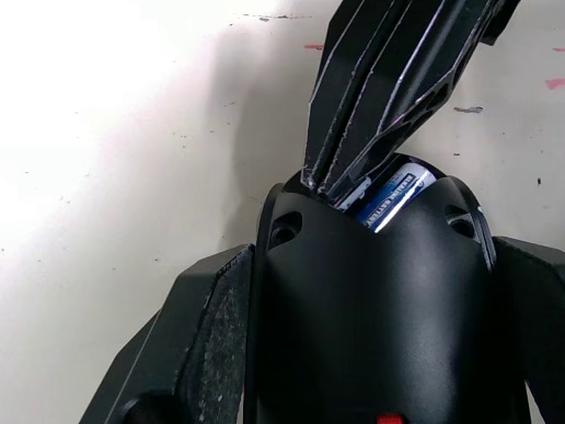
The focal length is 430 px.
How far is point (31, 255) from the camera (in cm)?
12.1
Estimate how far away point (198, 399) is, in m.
0.06
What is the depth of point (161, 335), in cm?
6.1
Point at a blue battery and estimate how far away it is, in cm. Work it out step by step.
Position in the image: (412, 179)
Edge pixels: (363, 223), (424, 168)
Apparent size = √((424 − 363)² + (223 − 168)²) = 82 px
Physical size ≈ 1.9 cm
Distance = focal length × physical size ÷ apparent size = 430 × 1.9 ÷ 82 = 10.0 cm
